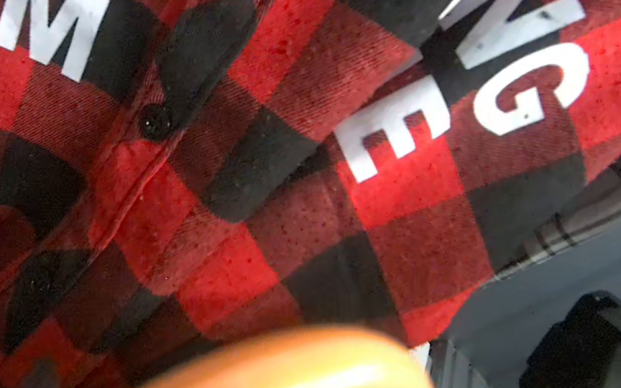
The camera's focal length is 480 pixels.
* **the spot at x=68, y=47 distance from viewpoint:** 160mm.
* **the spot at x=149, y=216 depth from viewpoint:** 167mm.
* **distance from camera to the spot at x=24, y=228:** 199mm.
